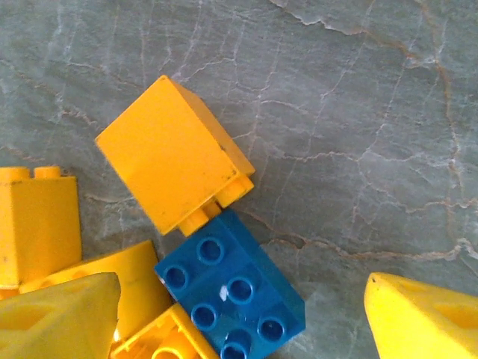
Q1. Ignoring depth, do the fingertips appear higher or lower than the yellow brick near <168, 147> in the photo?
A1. Lower

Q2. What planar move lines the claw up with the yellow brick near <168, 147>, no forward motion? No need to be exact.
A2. Left: 2cm and up: 4cm

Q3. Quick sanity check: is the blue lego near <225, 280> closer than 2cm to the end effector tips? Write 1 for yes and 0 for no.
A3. 1

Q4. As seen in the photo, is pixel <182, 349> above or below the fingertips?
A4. Below

